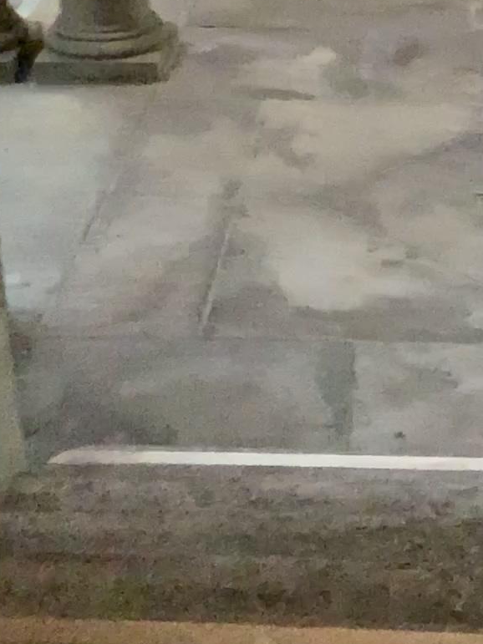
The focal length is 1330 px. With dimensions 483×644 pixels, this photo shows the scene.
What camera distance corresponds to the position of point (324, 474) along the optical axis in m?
3.23

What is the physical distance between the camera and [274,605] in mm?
2205

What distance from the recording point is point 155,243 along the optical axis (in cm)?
472

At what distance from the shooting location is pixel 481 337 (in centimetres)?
411

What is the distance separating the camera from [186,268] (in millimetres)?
4565

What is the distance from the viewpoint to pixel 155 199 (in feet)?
16.4

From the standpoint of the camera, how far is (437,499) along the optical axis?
2.96 m

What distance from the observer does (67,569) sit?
239 centimetres
